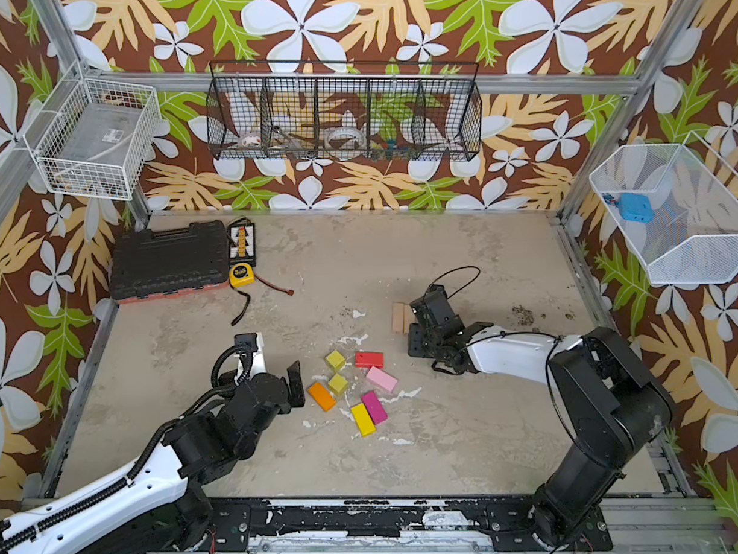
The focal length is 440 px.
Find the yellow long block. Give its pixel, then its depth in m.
(363, 420), 0.871 m
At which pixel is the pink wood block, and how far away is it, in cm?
(375, 375), 92.2 cm
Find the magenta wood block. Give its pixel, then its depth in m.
(378, 413), 0.879 m
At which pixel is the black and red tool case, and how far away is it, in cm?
(146, 262), 107.1 cm
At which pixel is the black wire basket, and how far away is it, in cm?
(285, 111), 100.9 cm
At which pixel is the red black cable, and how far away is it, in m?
(288, 291), 1.066 m
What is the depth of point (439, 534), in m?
0.76
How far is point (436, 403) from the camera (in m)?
0.90
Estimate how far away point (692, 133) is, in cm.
81.8
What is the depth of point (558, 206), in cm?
125.2
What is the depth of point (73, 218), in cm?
92.7
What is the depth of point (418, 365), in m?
0.94
